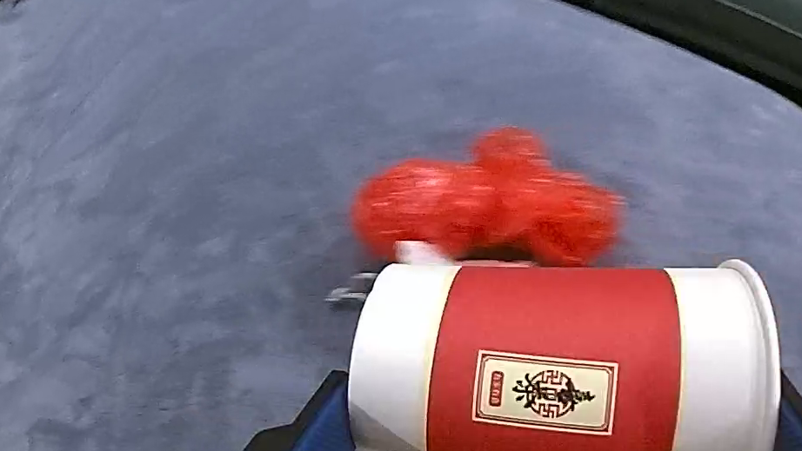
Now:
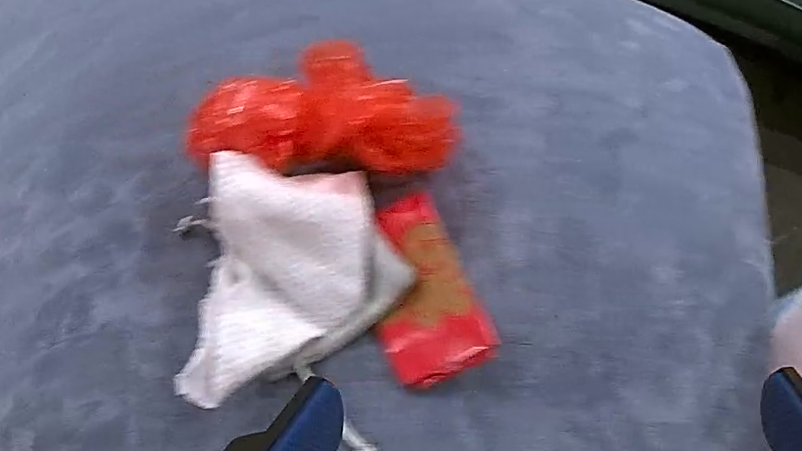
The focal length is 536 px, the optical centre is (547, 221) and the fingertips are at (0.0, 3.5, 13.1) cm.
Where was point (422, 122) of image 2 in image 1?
[599, 220]
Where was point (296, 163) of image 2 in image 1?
[471, 252]
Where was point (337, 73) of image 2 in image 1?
[521, 165]
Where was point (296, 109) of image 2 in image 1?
[483, 202]
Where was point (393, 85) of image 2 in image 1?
[574, 181]
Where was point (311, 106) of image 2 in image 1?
[497, 199]
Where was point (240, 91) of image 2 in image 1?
[421, 176]
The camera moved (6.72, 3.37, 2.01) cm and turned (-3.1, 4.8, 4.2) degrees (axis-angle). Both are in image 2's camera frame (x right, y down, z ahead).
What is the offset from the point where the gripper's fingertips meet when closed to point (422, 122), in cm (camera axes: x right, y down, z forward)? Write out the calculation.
Match in image 1: (599, 220)
Lens distortion: small
Without the rotation = (599, 220) rotated by (3.1, -4.8, -4.2) degrees = (553, 189)
Parallax in x = 553 - 422 = 131 px
Pixels from centre = 553 - 547 = 6 px
Depth = (focal length * move right - pixels from centre * move ahead) / parallax = (536 * 6.72 - 6 * 2.01) / 131 = (3601.92 - 12.06) / 131 = 3589.86 / 131 = 27.4 cm
Right of the camera ~ -6.6 cm
Down from the camera ~ -5.2 cm
Offset = (right, down, depth) - fingertips = (-6.6, -5.2, 27.4) - (0.0, 3.5, 13.1) = (-6.6, -8.7, 14.3) cm
Between the fingers? no
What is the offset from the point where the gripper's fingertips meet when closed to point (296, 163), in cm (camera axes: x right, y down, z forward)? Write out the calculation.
Match in image 1: (471, 252)
Lens distortion: too large to triangulate
Depth by eye ~ 25.5 cm
Right of the camera ~ -13.0 cm
Down from the camera ~ -3.0 cm
Offset = (right, down, depth) - fingertips = (-13.0, -3.0, 25.5) - (0.0, 3.5, 13.1) = (-13.0, -6.5, 12.4) cm
Between the fingers? no
